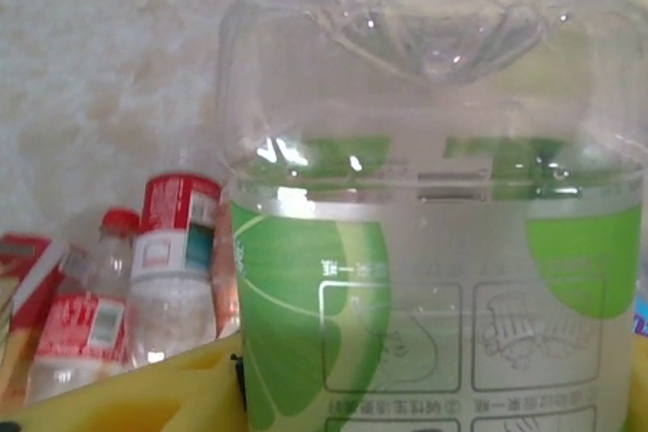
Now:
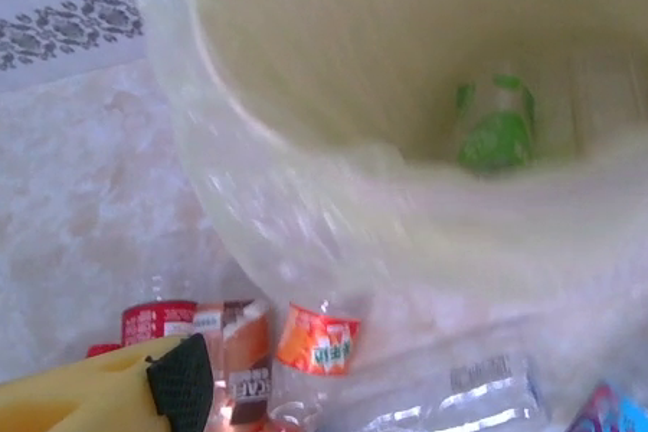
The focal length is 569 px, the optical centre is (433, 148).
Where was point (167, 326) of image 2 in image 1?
[193, 196]
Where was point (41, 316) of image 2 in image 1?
[47, 187]
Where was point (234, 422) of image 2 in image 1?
hidden
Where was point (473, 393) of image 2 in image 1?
hidden
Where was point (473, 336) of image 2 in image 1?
hidden
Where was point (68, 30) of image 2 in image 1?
out of view
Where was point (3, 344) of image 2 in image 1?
[4, 209]
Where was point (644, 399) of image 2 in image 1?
hidden
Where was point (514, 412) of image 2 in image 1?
hidden
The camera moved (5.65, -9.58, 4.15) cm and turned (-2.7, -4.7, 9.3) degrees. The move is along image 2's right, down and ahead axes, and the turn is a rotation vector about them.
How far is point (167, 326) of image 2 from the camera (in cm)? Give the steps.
Match in image 1: (193, 196)
Lens distortion: small
With the camera's turn undone = (193, 196) rotated by (2.7, 4.7, -9.3) degrees = (255, 201)
Disparity in y = 201 − 326 = -125 px
Pixels from centre = 201 − 148 = 53 px
Depth = (focal length × move down − pixels from centre × move ahead) / disparity = (569 × (-9.58) − 53 × 4.15) / (-125) = (-5451.02 − 219.95) / (-125) = -5670.97 / (-125) = 45.4 cm
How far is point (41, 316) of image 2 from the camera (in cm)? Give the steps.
Match in image 1: (47, 187)
Lens distortion: too large to triangulate
Depth ≈ 55.2 cm
